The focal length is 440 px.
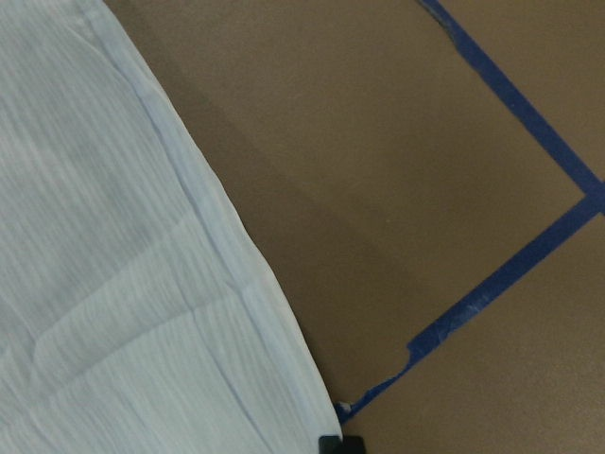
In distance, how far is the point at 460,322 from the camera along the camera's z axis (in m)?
0.214

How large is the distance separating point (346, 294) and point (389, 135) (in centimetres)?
8.4

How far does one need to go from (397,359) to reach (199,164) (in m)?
0.137

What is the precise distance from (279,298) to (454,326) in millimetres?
87

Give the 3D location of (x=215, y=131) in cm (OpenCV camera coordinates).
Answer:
(-4.6, -4.9, 22.9)

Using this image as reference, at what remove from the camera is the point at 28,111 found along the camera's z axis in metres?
0.232

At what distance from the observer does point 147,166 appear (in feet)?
0.728

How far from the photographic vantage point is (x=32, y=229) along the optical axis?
227 millimetres

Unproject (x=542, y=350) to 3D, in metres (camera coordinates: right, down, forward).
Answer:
(0.115, 0.060, 0.211)

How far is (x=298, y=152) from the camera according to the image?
0.741ft

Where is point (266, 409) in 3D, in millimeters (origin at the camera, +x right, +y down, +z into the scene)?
(-17, 85, 202)

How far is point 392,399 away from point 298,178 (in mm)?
119

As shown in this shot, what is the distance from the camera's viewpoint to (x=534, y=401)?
0.209 m

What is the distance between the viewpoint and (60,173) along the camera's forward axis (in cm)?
22.9

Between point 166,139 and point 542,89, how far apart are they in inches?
7.57

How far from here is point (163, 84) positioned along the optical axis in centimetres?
23.2

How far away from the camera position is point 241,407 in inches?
8.02

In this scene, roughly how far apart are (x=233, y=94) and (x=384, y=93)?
0.257ft
